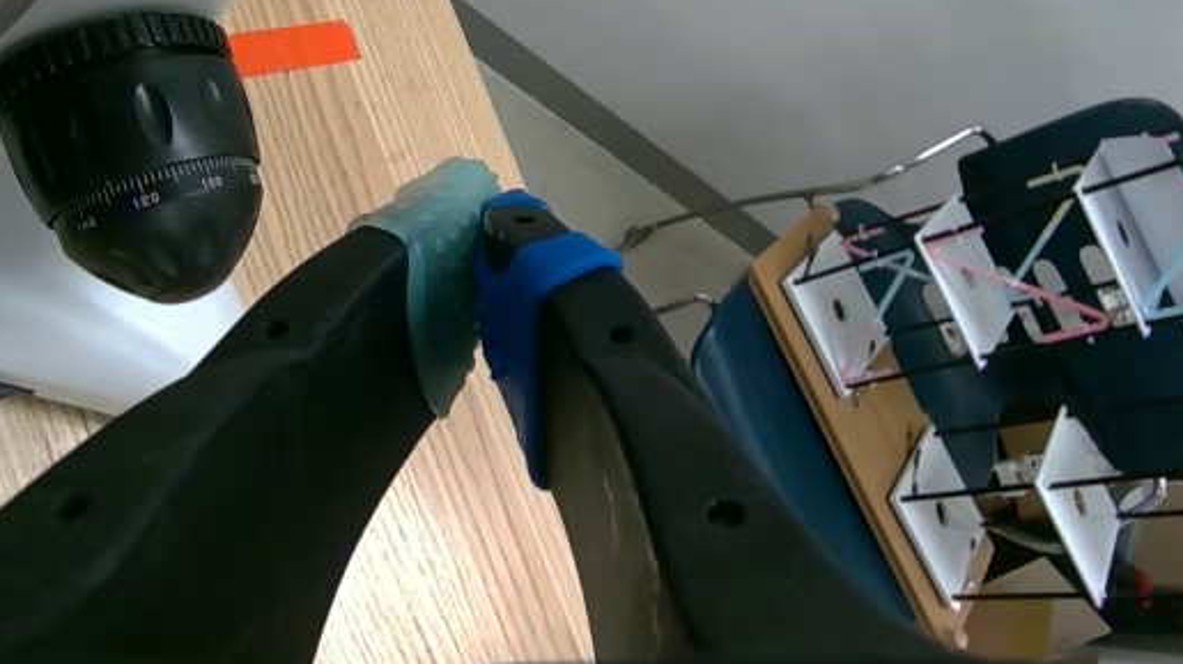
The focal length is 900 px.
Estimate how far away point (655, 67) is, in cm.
139.8
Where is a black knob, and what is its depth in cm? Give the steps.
Location: (120, 109)
Edge pixels: (91, 20), (184, 299)
Span in pixels = sqrt((184 - 91)^2 + (299 - 20)^2) = 294 px
Physical span: about 6.6 cm
Depth = focal length * physical span / span in pixels = 900 * 6.6 / 294 = 20.2 cm
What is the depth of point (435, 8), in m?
0.46
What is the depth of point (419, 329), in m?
0.11
